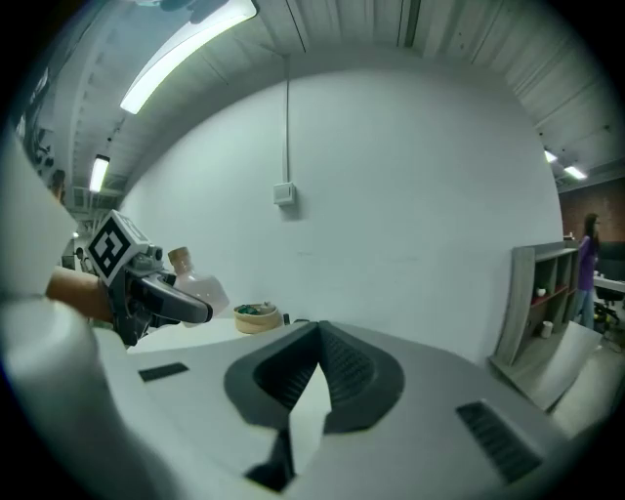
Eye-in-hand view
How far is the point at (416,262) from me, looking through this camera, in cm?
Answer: Maybe 53.1 centimetres.
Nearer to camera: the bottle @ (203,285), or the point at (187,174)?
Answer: Pretty sure it's the bottle @ (203,285).
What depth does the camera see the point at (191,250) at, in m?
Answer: The depth is 0.818 metres.
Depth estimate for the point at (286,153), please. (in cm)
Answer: Close to 64.4 centimetres.
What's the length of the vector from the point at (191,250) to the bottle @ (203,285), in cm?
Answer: I get 93.9 centimetres.
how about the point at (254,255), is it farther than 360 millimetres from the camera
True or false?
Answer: true
